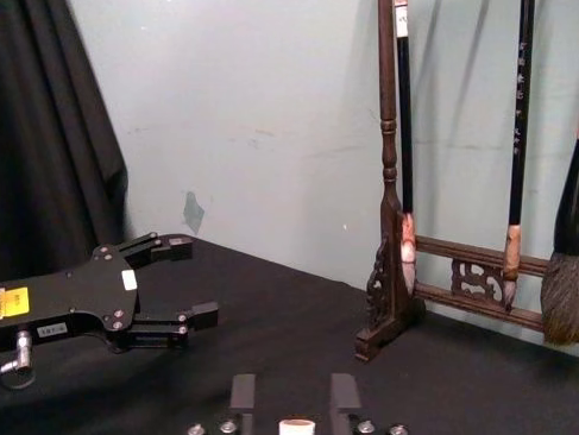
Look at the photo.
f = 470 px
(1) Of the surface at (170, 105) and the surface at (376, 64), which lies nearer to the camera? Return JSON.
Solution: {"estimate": "surface at (376, 64)"}
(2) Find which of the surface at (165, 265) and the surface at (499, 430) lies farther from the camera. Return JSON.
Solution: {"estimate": "surface at (165, 265)"}
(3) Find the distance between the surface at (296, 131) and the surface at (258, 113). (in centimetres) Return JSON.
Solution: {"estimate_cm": 6.8}
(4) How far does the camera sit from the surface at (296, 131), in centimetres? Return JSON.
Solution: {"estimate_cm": 56.9}
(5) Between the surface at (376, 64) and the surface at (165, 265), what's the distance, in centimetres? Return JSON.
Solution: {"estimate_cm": 42.2}
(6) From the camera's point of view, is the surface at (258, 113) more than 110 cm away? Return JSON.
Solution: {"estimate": false}
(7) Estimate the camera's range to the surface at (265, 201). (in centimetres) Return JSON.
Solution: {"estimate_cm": 64.7}
